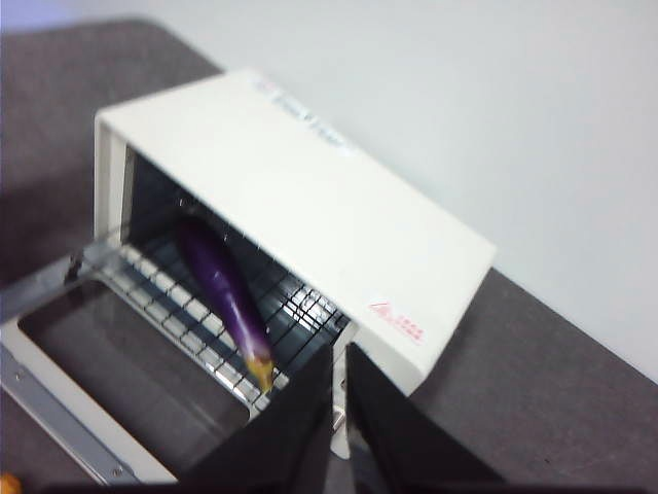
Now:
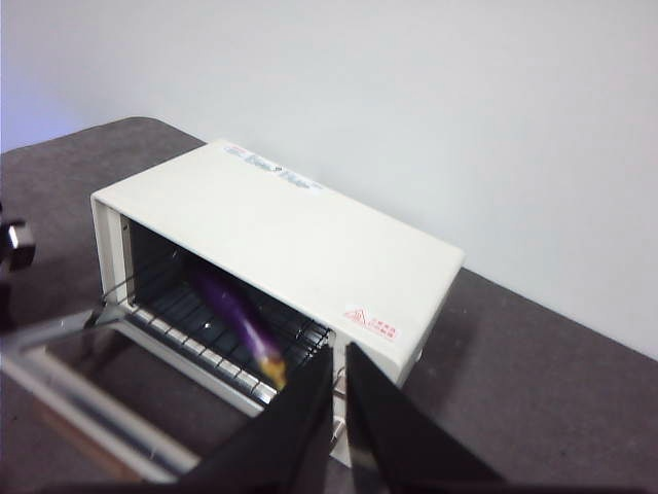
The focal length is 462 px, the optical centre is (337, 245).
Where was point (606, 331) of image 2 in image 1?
[600, 338]
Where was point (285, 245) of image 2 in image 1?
[312, 213]
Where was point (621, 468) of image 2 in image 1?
[599, 482]
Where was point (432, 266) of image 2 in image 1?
[465, 260]
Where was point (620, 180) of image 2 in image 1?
out of view
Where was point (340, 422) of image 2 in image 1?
[340, 413]
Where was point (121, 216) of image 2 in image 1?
[127, 147]
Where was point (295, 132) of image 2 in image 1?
[319, 72]
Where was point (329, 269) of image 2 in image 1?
[358, 249]
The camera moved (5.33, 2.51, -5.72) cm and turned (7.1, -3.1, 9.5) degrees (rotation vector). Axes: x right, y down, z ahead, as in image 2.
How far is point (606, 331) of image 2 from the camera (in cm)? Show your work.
Match in image 1: (600, 338)
Lens distortion: small
Corrected for the turn = (600, 338) rotated by (-7.1, 3.1, -9.5) degrees = (660, 353)
Parallax in x = 660 - 606 = 54 px
Pixels from centre = 660 - 337 = 323 px
Depth = (focal length · move right - pixels from centre · move ahead) / parallax = (462 · 5.33 - 323 · (-5.72)) / 54 = (2462.46 - (-1847.56)) / 54 = 4310.02 / 54 = 79.8 cm
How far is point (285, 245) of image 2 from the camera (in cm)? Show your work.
Match in image 1: (312, 213)
Lens distortion: small
Corrected for the turn = (312, 213) rotated by (-7.1, 3.1, -9.5) degrees = (337, 273)
Parallax in x = 337 - 285 = 52 px
Pixels from centre = 337 - 337 = 0 px
Depth = (focal length · move right - pixels from centre · move ahead) / parallax = (462 · 5.33 - 0 · (-5.72)) / 52 = (2462.46 - 0) / 52 = 2462.46 / 52 = 47.4 cm
